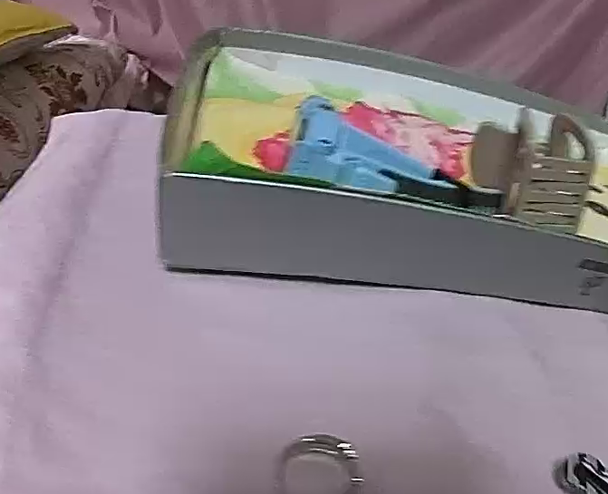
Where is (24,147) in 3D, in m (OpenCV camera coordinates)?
(-0.324, -0.133, 0.591)

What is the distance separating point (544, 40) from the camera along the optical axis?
4.080 ft

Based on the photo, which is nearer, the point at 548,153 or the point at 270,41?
the point at 548,153

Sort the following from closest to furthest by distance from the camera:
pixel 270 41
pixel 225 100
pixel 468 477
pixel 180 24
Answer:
pixel 468 477 → pixel 225 100 → pixel 270 41 → pixel 180 24

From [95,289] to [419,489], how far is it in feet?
0.391

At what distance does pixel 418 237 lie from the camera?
0.186 metres

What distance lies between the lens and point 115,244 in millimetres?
197

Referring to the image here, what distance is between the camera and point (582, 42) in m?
1.236

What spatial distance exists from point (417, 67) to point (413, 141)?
112 millimetres

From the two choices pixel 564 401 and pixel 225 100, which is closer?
pixel 564 401

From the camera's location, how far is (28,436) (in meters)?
0.125

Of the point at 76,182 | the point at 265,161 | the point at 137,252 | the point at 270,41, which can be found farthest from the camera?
the point at 270,41

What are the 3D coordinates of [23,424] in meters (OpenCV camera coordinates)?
(-0.075, 0.042, 0.128)

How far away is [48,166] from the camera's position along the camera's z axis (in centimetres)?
23.7

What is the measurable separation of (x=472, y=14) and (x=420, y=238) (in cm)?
123.0

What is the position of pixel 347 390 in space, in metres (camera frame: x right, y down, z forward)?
(0.012, 0.041, 0.157)

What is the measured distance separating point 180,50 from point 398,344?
1254 mm

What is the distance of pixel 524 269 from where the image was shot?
198 mm

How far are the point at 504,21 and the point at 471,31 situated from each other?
85mm

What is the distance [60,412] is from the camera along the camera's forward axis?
13.3 centimetres

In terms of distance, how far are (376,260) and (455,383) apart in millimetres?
51

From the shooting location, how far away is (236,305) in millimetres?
180

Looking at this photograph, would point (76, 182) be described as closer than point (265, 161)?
Yes
